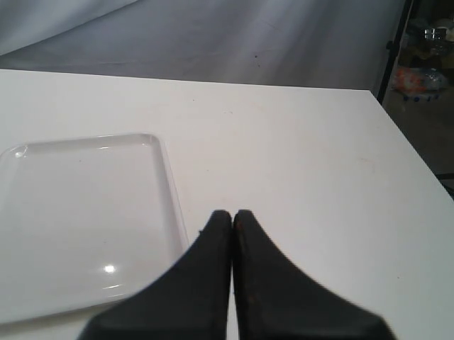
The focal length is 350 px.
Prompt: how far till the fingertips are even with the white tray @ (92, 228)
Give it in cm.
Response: The white tray @ (92, 228) is 20.7 centimeters ahead.

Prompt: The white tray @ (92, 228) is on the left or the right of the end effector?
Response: Left, I think.

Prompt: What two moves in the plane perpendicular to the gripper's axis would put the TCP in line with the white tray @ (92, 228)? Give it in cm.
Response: The gripper should go 13.4 centimeters to the left and 11.8 centimeters down.

